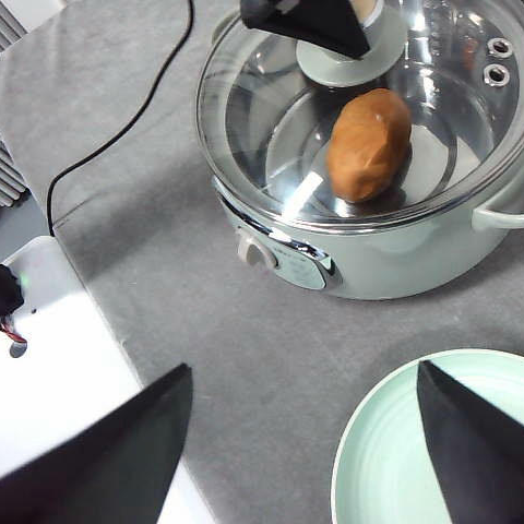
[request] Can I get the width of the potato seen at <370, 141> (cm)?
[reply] 5.9 cm
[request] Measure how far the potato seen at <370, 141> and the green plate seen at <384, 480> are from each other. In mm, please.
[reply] 245 mm
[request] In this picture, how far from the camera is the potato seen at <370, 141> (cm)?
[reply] 36.0 cm
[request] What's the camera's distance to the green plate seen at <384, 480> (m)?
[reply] 0.354 m
